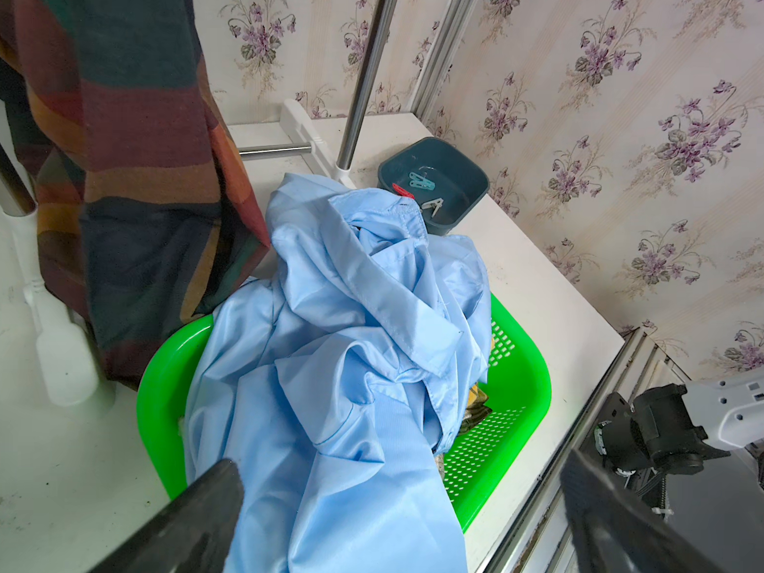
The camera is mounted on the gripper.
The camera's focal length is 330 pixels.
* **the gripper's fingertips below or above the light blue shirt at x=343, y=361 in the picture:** below
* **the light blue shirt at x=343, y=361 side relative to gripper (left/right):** left
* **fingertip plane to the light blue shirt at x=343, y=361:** 109 millimetres
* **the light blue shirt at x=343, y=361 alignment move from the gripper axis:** left by 40 millimetres, down by 49 millimetres
